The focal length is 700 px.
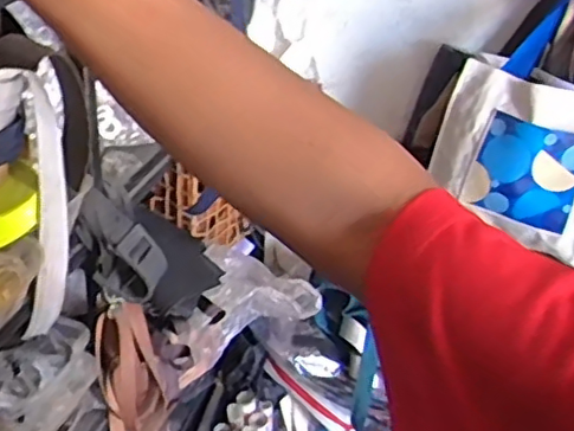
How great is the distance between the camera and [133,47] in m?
0.301

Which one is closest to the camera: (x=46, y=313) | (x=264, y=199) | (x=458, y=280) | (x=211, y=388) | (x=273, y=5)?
(x=458, y=280)

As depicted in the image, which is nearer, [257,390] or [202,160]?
[202,160]

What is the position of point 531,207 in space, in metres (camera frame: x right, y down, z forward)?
(0.363, -0.011, 1.025)

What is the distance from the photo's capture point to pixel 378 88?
1166 millimetres

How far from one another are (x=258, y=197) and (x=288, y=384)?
3.342 ft

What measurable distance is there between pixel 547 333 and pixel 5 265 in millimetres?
439

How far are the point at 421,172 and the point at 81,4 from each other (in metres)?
0.166

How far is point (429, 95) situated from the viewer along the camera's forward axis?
113.4 cm

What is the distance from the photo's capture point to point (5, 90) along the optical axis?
54.6 cm

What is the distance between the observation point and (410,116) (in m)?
1.179

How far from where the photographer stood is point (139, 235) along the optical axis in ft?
2.346

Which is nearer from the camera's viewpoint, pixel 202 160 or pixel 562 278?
pixel 562 278

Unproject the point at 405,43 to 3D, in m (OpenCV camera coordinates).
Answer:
(0.192, -0.279, 1.132)

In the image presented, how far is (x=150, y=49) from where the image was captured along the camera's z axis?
300 millimetres

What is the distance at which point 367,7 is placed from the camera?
110.3 cm

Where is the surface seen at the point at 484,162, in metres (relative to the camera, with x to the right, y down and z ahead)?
(0.287, -0.077, 1.010)

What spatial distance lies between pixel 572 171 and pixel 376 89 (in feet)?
1.127

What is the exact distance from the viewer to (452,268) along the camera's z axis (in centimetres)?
28.7

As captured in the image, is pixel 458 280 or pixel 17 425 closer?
pixel 458 280

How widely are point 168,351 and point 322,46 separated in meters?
0.554

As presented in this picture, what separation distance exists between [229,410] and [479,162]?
2.061 feet

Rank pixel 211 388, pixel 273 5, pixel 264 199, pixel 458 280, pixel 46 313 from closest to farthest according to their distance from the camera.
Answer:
pixel 458 280
pixel 264 199
pixel 46 313
pixel 273 5
pixel 211 388
